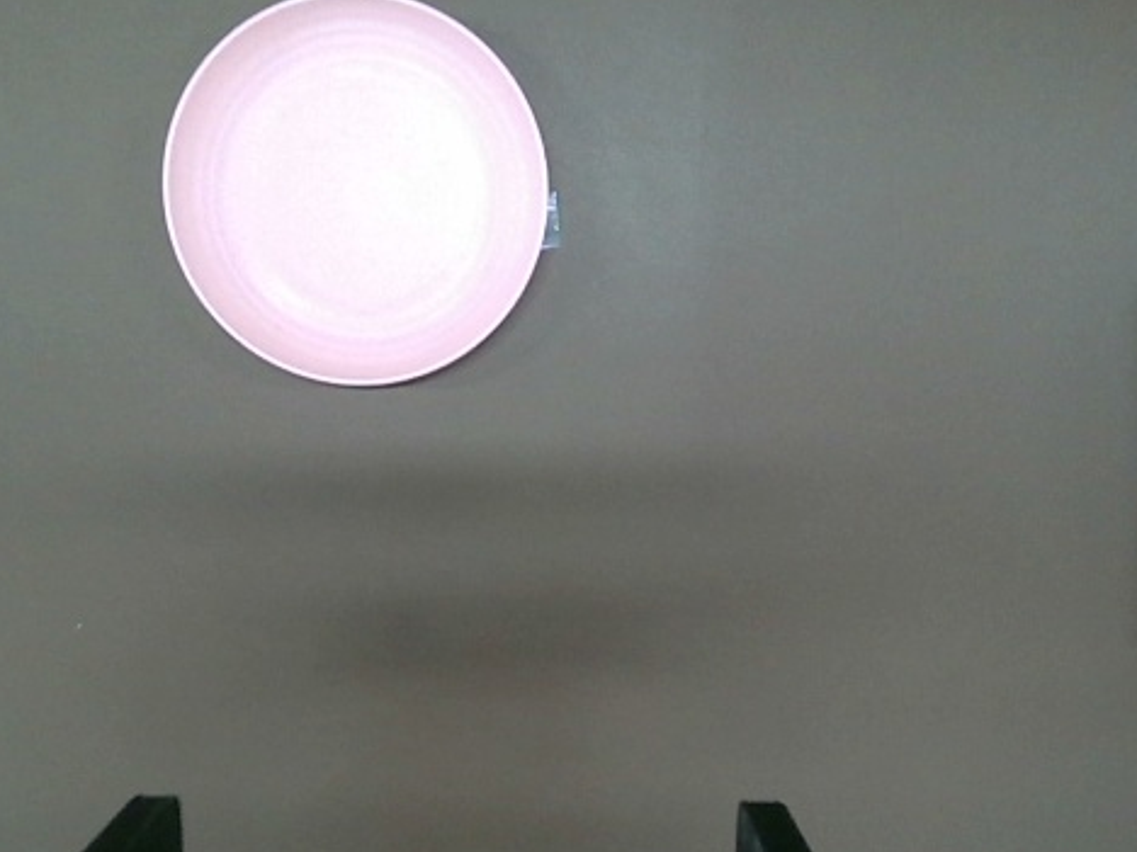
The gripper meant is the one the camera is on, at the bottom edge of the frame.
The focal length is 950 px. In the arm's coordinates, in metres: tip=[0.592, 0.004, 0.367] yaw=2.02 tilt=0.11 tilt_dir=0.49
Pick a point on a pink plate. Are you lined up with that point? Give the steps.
Pink plate: pixel (355, 163)
Going straight down, the gripper lands at: (500, 446)
Gap right in the picture ≈ -0.073 m
Gap up in the picture ≈ 0.155 m
Picture right, in the arm's axes = (cos(yaw), sin(yaw)) = (cos(2.02), sin(2.02)) = (-0.434, 0.901)
Picture up, in the arm's axes = (-sin(yaw), cos(yaw)) = (-0.901, -0.434)
Move = gap right * picture right + gap up * picture up = -0.073 * (-0.434, 0.901) + 0.155 * (-0.901, -0.434) = (-0.108, -0.133) m
New position = tip + move = (0.592, 0.004) + (-0.108, -0.133) = (0.484, -0.129) m
Length of the move = sqrt((-0.108)^2 + (-0.133)^2) = 0.171 m
Lined up (within 0.02 m)? 0.171 >= 0.02, so no
